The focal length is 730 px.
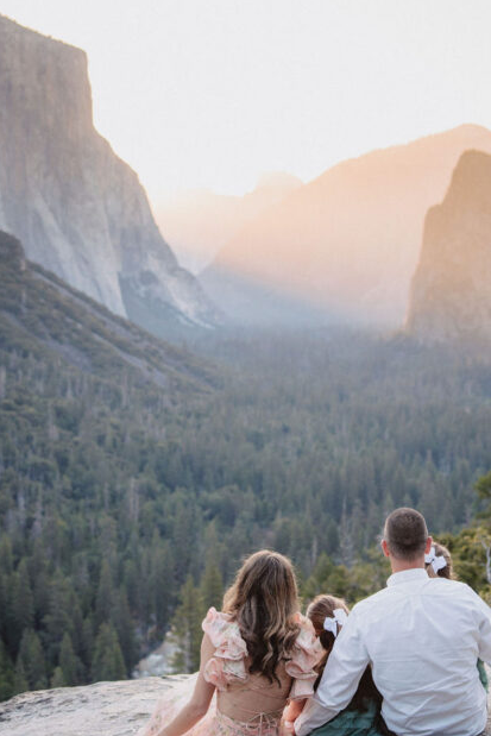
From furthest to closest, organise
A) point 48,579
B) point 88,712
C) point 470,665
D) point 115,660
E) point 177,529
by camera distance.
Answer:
point 177,529
point 48,579
point 115,660
point 88,712
point 470,665

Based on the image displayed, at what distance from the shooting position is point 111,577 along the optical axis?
185ft

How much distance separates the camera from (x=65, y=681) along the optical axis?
136 feet

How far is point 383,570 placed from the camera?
35667mm

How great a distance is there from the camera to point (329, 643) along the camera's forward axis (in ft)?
16.7

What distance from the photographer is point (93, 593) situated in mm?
54766

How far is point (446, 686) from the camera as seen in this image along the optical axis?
480 centimetres

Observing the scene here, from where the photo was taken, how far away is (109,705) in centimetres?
904

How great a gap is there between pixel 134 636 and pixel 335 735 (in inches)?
1983

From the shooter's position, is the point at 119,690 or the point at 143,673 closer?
the point at 119,690

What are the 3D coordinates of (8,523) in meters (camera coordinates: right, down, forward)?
(-22.01, 14.71, 69.16)

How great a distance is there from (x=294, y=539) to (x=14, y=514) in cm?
2713

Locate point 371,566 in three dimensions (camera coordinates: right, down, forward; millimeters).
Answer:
(6592, 10418, 37183)

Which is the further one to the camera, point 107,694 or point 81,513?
point 81,513

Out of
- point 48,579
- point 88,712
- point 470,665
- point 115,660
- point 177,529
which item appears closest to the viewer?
point 470,665

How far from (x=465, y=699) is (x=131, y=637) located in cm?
4857

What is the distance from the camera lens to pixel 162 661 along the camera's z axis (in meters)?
50.7

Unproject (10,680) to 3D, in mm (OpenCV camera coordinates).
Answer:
(-13297, 17790, 41358)

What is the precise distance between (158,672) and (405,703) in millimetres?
47609

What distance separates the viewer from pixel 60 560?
63722mm

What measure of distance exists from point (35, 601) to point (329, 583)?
73.4 feet

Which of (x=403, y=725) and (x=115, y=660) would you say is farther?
(x=115, y=660)

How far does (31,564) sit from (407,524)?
55514mm
